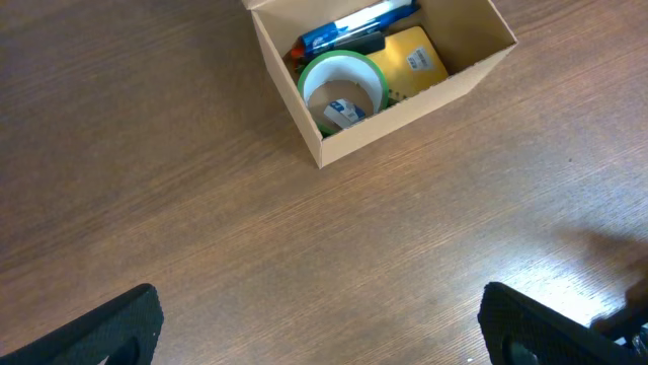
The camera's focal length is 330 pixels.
[INFO] gripper tip distance to the tape roll at (340, 65): 29.5 centimetres
